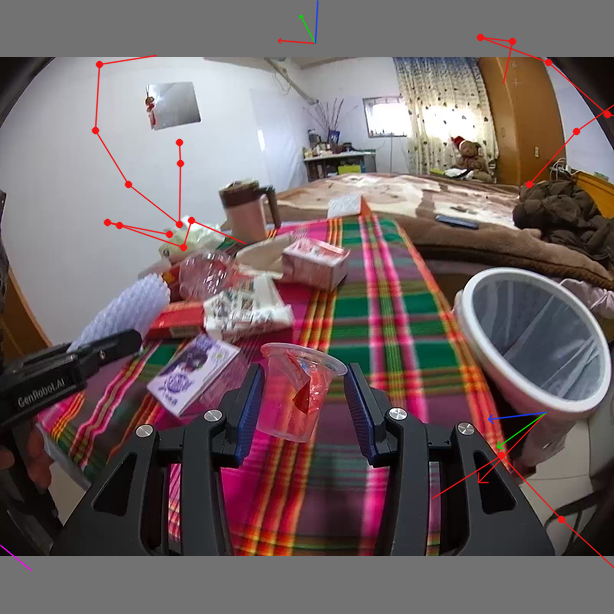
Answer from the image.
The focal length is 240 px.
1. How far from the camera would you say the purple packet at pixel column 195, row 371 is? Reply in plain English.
In this image, the depth of the purple packet at pixel column 195, row 371 is roughly 160 mm.
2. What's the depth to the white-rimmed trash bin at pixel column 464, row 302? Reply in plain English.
From where the picture was taken, the white-rimmed trash bin at pixel column 464, row 302 is about 209 mm away.
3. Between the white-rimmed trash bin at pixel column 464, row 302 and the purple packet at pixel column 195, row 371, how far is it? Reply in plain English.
The 3D distance between the purple packet at pixel column 195, row 371 and the white-rimmed trash bin at pixel column 464, row 302 comes to 262 mm.
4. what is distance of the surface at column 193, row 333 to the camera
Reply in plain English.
The camera depth at the surface at column 193, row 333 is 249 mm.
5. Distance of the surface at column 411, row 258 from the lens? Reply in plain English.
The distance between the lens and the surface at column 411, row 258 is 306 mm.
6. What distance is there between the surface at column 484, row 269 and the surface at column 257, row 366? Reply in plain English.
From the surface at column 484, row 269 to the surface at column 257, row 366 it is 616 mm.
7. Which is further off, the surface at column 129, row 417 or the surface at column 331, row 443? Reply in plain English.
Between the surface at column 331, row 443 and the surface at column 129, row 417, the one that lies farther from the camera is the surface at column 129, row 417.
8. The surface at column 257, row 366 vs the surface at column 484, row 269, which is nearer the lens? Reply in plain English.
Between the surface at column 257, row 366 and the surface at column 484, row 269, the one more in the foreground is the surface at column 257, row 366.
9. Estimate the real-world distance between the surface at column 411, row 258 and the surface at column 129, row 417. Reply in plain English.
The 3D distance between the surface at column 411, row 258 and the surface at column 129, row 417 comes to 394 mm.
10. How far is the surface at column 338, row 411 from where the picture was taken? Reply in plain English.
Looking through the camera, the surface at column 338, row 411 is about 153 mm away.
